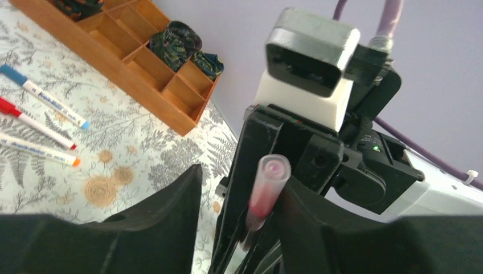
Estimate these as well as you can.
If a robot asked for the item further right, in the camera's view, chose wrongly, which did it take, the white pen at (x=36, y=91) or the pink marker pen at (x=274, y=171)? the white pen
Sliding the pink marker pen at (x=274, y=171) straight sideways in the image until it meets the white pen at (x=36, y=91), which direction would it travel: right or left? left
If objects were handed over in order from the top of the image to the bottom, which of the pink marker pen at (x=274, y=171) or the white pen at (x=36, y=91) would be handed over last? the pink marker pen
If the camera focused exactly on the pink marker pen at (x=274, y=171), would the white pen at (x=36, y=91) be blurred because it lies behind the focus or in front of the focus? behind the focus
